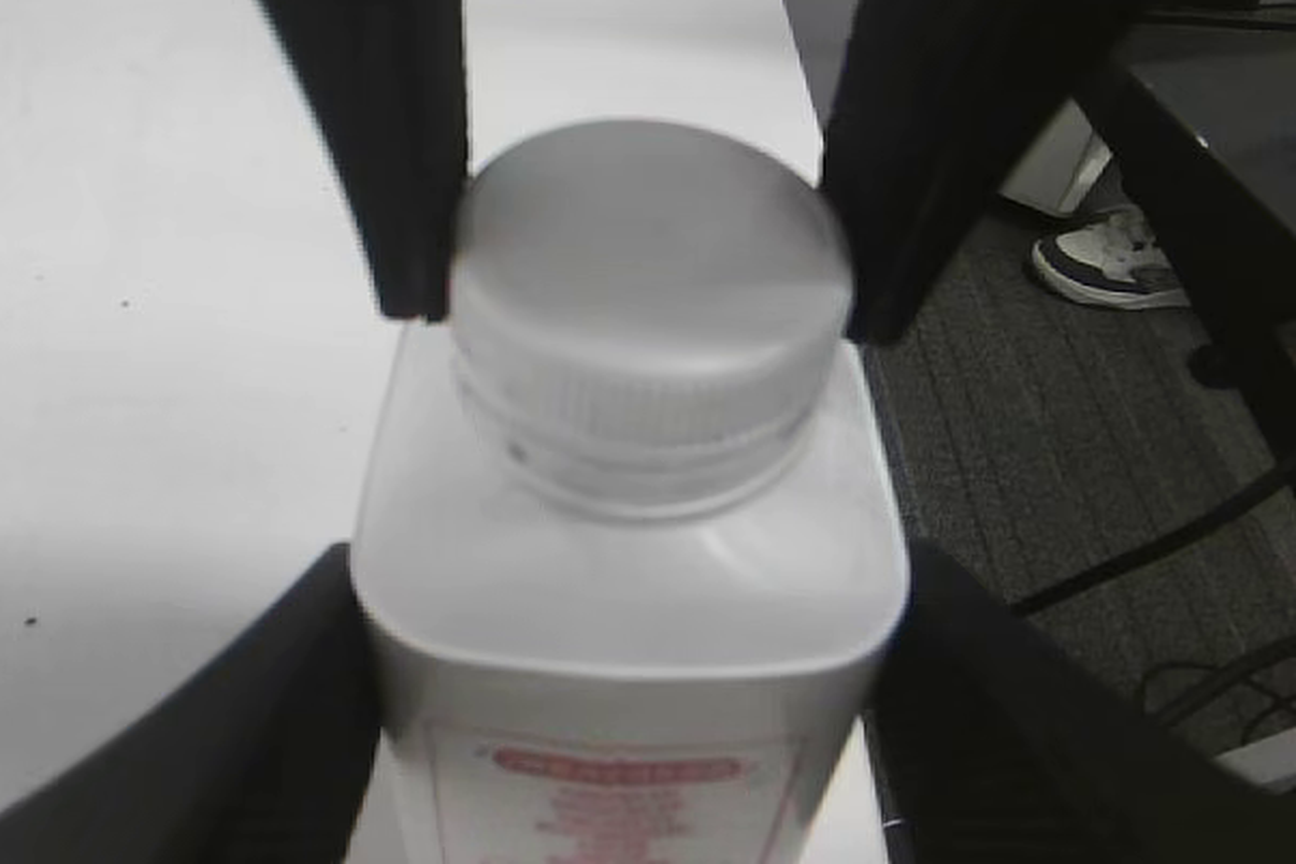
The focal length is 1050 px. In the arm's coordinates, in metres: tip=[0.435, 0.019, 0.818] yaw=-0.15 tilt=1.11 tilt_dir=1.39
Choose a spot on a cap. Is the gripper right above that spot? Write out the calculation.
Cap: pixel (654, 295)
Where the gripper would land: (632, 625)
Gap right in the image ≈ -0.001 m
Gap up in the image ≈ 0.009 m
Image right, in the arm's axes = (cos(yaw), sin(yaw)) = (cos(-0.15), sin(-0.15)) = (0.989, -0.149)
Image up, in the arm's axes = (-sin(yaw), cos(yaw)) = (0.149, 0.989)
Move = gap right * image right + gap up * image up = -0.001 * (0.989, -0.149) + 0.009 * (0.149, 0.989) = (0.000, 0.009) m
Goal = tip + move = (0.435, 0.019) + (0.000, 0.009) = (0.435, 0.028) m
Distance to move = sqrt(0.000^2 + 0.009^2) = 0.009 m
Lined up (within 0.02 m)? 0.009 < 0.02, so yes
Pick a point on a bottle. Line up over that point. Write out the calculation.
Bottle: pixel (630, 564)
Where the gripper would land: (632, 625)
Gap right in the image ≈ -0.001 m
Gap up in the image ≈ -0.005 m, after correcting for the viewing angle (in raw pixels, the point is above the landing spot)
Image right, in the arm's axes = (cos(yaw), sin(yaw)) = (cos(-0.15), sin(-0.15)) = (0.989, -0.149)
Image up, in the arm's axes = (-sin(yaw), cos(yaw)) = (0.149, 0.989)
Move = gap right * image right + gap up * image up = -0.001 * (0.989, -0.149) + (-0.005) * (0.149, 0.989) = (-0.002, -0.005) m
Goal = tip + move = (0.435, 0.019) + (-0.002, -0.005) = (0.433, 0.014) m
Distance to move = sqrt((-0.002)^2 + (-0.005)^2) = 0.005 m
Lined up before moving (within 0.02 m)? 0.005 < 0.02, so yes
